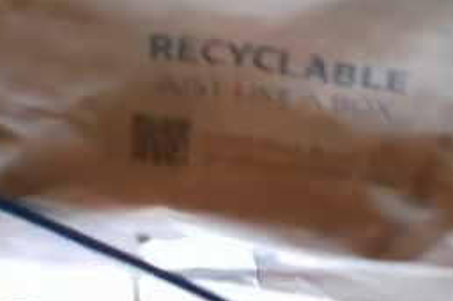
the printed barcode at pixel 160,138 width estimate:
0.023 meters
the printed barcode at pixel 160,138 z distance from camera:
0.428 meters
